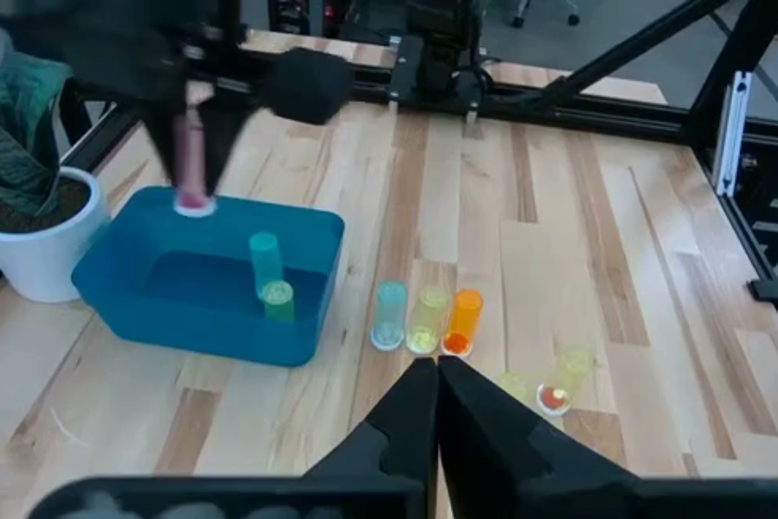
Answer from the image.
The teal basket at [162, 275]: still ahead of the fingertips after they advance 200 mm in the direction they face?
Answer: Yes
lateral offset of the teal basket at [162, 275] from the gripper fingers? Reply in plain English.
Answer: About 219 mm to the left, I think.
